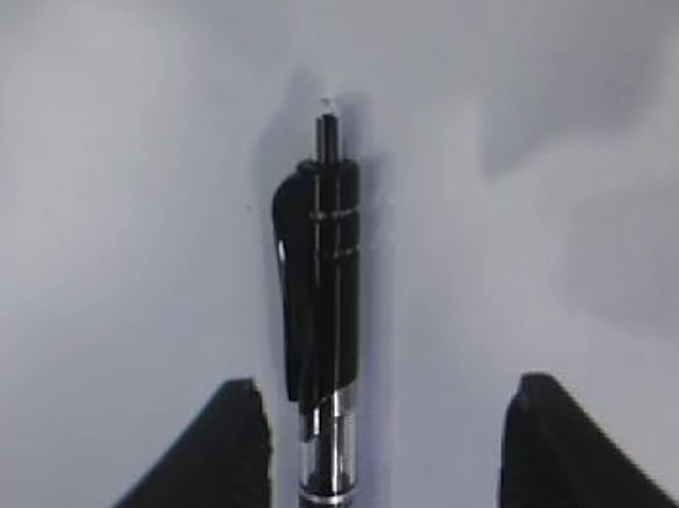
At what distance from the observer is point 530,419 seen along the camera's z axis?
0.102 m

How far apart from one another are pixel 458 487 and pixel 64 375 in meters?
0.082

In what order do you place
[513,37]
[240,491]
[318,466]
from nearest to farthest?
[240,491]
[513,37]
[318,466]

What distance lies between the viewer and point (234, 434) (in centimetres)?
10.1

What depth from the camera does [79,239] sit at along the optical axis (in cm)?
18.3

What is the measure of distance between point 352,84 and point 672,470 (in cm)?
10.0

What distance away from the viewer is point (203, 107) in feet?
0.565

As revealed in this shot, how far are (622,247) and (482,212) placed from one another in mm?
27

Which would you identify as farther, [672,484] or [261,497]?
[672,484]

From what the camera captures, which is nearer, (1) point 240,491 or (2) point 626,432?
(1) point 240,491

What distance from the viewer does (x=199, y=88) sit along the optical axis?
0.171 metres

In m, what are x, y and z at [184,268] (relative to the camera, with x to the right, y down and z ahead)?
(-0.030, 0.003, 0.183)

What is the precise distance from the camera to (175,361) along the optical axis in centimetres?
18.9

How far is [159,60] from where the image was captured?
6.70 inches

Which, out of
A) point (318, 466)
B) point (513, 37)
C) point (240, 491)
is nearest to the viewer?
point (240, 491)

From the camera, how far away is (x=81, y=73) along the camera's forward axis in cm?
17.2

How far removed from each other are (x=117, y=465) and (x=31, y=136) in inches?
2.72

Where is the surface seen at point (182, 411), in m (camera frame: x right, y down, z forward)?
(-0.031, 0.031, 0.192)

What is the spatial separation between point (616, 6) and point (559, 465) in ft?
0.318

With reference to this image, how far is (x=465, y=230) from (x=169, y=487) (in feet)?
0.320

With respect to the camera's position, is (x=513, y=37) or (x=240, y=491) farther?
(x=513, y=37)

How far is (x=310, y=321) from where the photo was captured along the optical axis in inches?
6.90

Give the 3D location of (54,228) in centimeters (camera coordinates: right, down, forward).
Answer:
(-5.4, -0.5, 18.3)
